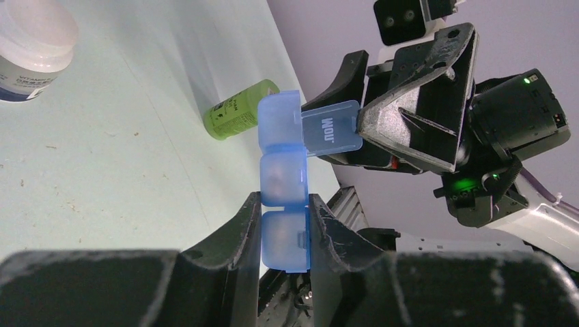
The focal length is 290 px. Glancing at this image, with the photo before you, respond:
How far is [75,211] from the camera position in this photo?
0.252 m

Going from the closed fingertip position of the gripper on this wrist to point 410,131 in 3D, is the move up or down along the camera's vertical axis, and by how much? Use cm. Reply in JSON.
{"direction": "up", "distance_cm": 3.8}

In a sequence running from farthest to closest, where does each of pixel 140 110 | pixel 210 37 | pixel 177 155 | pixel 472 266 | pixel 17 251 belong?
pixel 210 37, pixel 177 155, pixel 140 110, pixel 17 251, pixel 472 266

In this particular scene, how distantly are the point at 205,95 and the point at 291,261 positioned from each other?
35.4cm

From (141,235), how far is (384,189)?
0.638 meters

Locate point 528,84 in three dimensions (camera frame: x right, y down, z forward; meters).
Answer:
(0.187, -0.062, 0.229)

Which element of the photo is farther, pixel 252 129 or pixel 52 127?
pixel 252 129

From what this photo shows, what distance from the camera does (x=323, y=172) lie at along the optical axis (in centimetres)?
70.0

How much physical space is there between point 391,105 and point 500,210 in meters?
0.226

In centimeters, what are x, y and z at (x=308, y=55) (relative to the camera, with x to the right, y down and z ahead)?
(4.4, -28.4, 76.8)

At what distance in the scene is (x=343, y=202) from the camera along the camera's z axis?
0.725m

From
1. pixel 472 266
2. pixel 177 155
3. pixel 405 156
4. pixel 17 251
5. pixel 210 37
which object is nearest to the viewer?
pixel 472 266

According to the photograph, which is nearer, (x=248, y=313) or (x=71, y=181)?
(x=248, y=313)

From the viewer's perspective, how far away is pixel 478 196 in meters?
0.282

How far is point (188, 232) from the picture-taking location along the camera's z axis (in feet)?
1.122

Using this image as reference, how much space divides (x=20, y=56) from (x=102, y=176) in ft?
0.389

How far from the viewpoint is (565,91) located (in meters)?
0.571

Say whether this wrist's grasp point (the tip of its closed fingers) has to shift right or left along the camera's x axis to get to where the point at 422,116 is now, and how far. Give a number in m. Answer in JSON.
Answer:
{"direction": "right", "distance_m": 0.085}

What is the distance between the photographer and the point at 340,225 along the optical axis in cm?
10.2

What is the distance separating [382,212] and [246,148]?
495 millimetres

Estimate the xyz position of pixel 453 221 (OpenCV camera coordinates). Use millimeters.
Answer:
(411, 147, 740)

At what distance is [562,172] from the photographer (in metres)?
0.614

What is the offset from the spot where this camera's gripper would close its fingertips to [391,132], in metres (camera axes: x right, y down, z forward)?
(0.057, -0.037, 0.015)

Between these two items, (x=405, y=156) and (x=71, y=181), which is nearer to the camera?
(x=405, y=156)

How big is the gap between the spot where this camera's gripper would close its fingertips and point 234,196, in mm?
286

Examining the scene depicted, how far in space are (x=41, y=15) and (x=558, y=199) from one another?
1.687ft

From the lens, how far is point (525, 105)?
230mm
